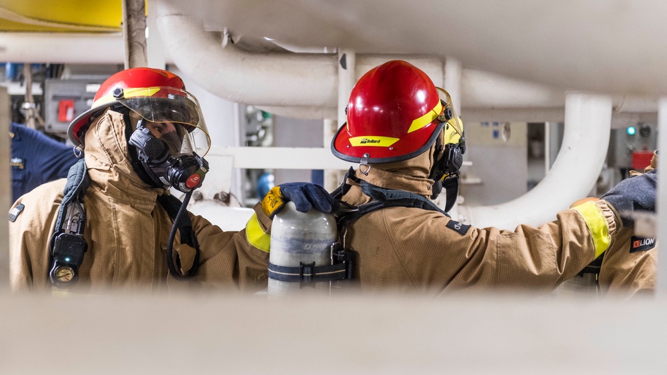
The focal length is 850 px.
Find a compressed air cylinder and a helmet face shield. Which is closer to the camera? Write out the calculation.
Compressed air cylinder: pixel (300, 247), depth ≈ 207.1 cm
Helmet face shield: pixel (171, 117), depth ≈ 235.2 cm
Compare the depths: 207.1 < 235.2
Closer to the camera: compressed air cylinder
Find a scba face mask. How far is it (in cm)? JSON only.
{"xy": [167, 135], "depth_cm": 238.2}
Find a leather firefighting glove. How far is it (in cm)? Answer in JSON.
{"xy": [299, 199], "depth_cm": 207.7}
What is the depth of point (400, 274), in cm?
211.1
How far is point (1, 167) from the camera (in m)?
1.295
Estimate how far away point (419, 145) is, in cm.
223.1
